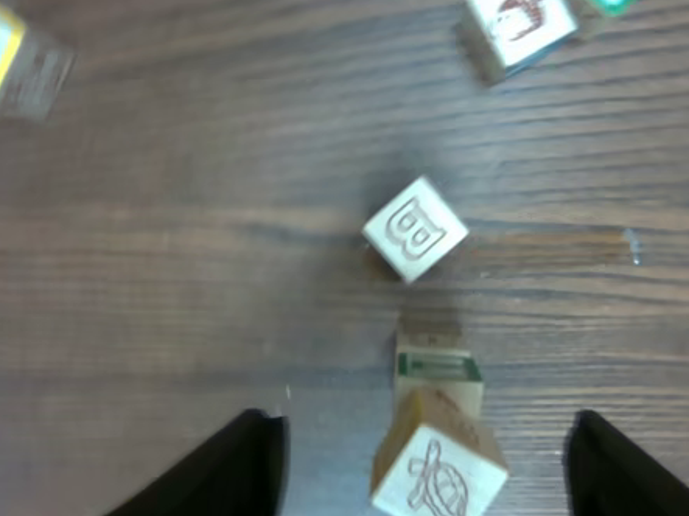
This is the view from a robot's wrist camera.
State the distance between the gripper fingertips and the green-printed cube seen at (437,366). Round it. about 0.09 m
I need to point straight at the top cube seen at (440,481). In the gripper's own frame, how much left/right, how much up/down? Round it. right 0.01 m, down 0.05 m
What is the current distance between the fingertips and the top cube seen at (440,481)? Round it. about 0.06 m
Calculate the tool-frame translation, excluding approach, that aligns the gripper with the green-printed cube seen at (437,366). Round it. right 0.01 m, down 0.04 m
